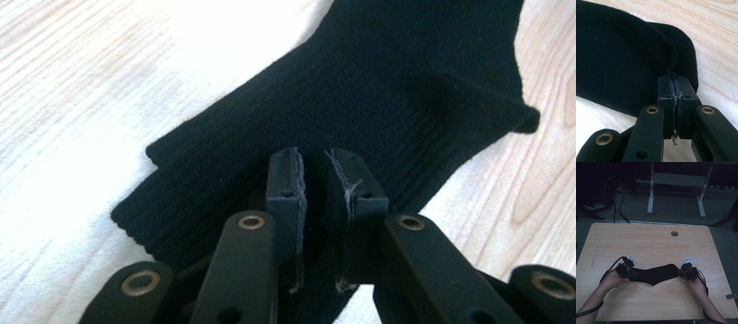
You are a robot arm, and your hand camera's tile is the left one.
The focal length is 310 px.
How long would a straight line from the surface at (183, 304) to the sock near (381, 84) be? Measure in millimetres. 102 millimeters
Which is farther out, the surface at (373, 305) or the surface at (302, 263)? the surface at (373, 305)
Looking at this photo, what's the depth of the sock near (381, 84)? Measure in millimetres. 121 millimeters
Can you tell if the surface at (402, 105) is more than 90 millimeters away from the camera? yes
